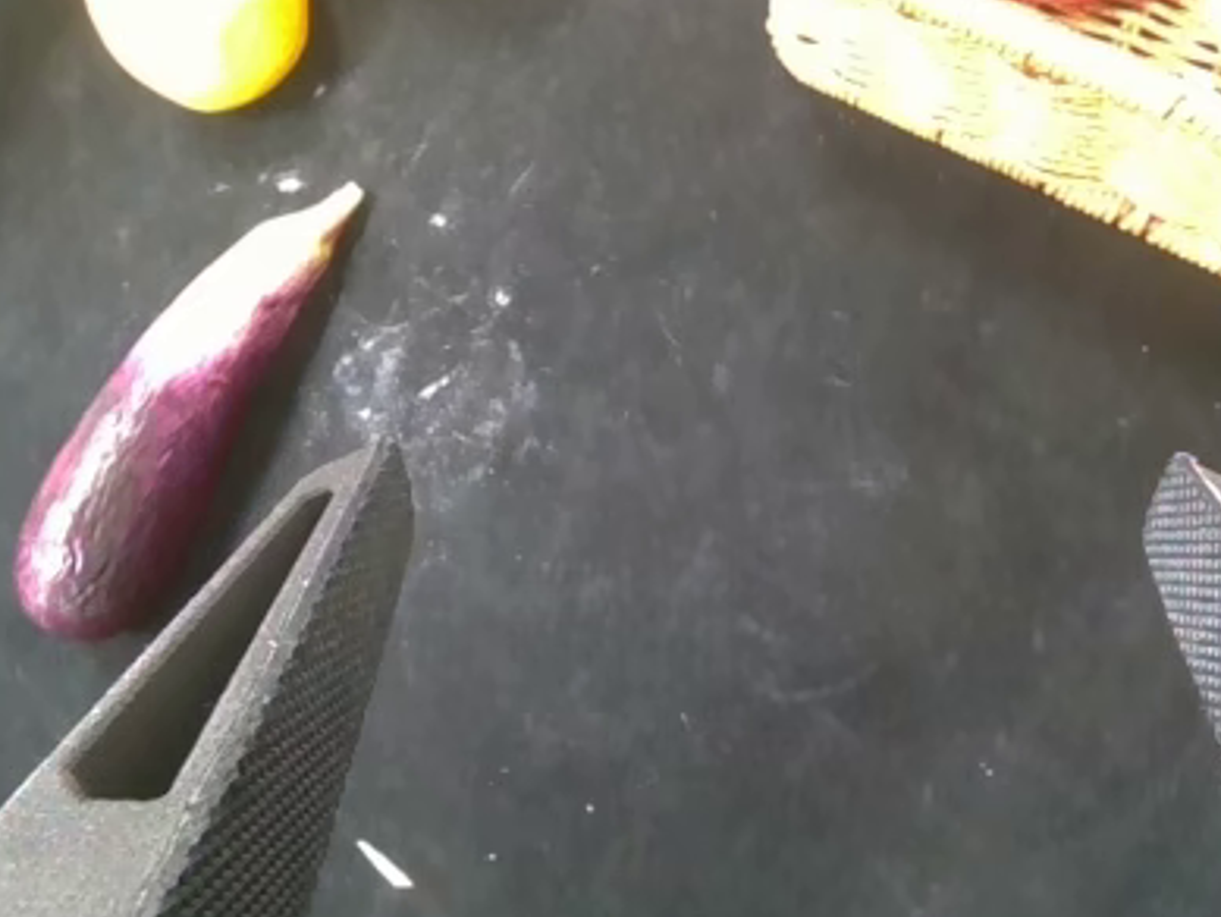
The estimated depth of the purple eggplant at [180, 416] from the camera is 32cm.
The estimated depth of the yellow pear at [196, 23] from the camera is 33cm.
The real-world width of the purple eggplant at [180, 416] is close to 4cm.
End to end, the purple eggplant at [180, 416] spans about 15cm.
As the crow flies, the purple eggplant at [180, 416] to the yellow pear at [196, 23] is 13cm.
